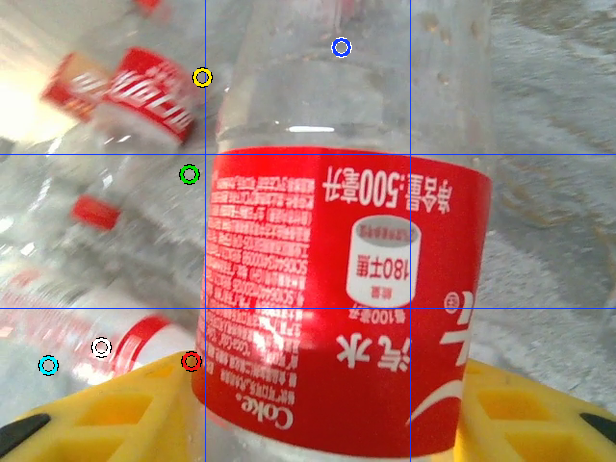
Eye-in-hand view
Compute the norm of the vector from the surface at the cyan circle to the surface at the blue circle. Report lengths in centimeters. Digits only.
33.8

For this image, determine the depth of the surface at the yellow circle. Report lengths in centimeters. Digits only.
28.7

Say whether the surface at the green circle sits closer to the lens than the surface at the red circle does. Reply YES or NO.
NO.

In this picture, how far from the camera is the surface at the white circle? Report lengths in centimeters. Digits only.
21.4

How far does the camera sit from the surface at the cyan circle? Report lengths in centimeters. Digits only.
29.4

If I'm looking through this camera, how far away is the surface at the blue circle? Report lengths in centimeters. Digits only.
7.2

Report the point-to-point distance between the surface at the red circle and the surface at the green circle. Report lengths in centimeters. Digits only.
23.2

